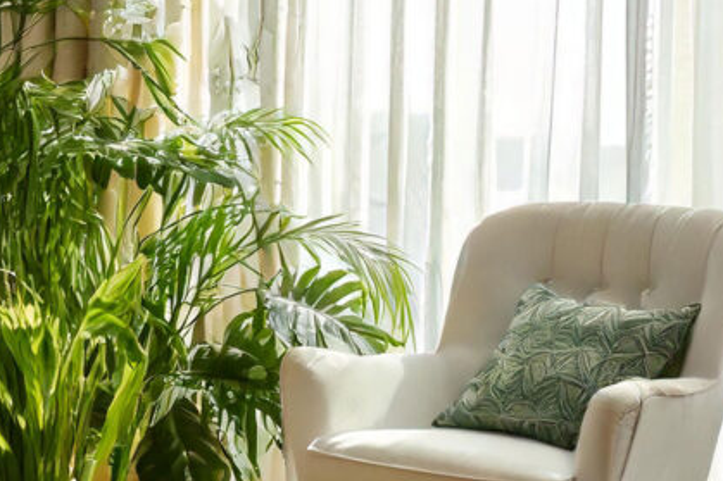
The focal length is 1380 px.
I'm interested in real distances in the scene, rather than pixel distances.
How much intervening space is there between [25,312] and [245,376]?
56 cm

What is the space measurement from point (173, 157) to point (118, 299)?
1.28ft

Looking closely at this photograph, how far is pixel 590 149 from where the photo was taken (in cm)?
305

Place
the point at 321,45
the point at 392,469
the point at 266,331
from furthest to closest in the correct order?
the point at 321,45 > the point at 266,331 > the point at 392,469

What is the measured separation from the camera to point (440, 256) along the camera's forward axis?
327 cm

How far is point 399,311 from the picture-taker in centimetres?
308

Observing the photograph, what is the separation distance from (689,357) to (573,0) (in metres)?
0.90

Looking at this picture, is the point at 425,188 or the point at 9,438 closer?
the point at 9,438

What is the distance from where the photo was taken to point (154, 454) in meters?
2.76

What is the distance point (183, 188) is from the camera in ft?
9.93

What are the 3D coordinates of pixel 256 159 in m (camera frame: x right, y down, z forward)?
(-0.27, -0.21, 3.51)

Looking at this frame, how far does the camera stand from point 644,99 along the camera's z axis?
2.97 m

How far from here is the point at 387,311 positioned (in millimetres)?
3110

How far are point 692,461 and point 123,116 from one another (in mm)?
1420

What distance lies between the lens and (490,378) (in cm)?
272

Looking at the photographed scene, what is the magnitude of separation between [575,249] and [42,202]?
1.10 m

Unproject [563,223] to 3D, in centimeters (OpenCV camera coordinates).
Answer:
(42, -4, 293)

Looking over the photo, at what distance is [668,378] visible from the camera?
8.65ft

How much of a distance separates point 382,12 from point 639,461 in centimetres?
148

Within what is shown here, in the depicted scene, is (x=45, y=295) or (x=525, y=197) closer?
(x=45, y=295)

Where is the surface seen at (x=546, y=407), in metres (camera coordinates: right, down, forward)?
(0.34, 0.31, 2.61)

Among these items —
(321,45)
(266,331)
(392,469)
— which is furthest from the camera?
(321,45)

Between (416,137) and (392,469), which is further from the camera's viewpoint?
(416,137)
